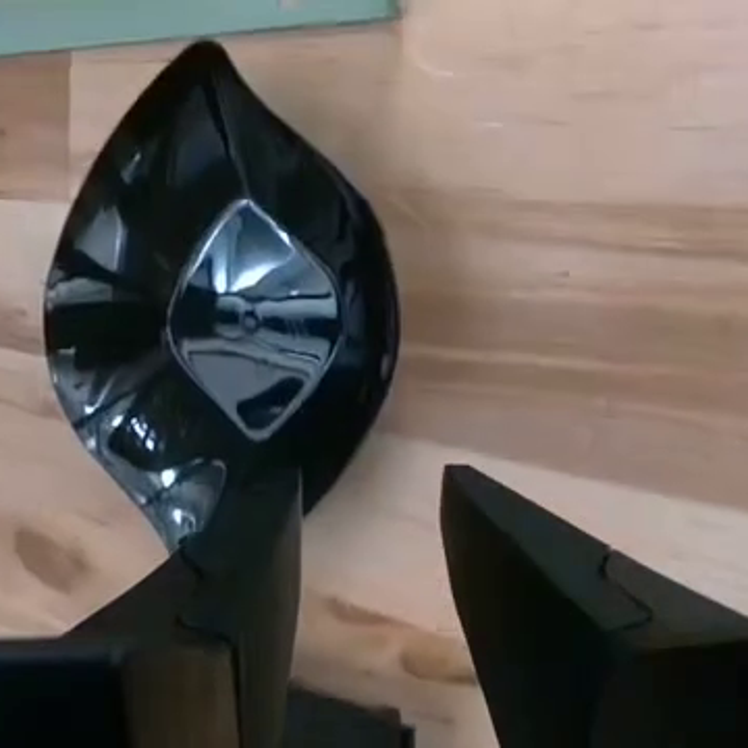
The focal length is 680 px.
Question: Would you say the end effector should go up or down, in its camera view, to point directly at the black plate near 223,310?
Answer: Up

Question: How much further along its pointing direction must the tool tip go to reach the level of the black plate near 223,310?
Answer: 3.4 cm

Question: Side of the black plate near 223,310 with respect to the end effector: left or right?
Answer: Left

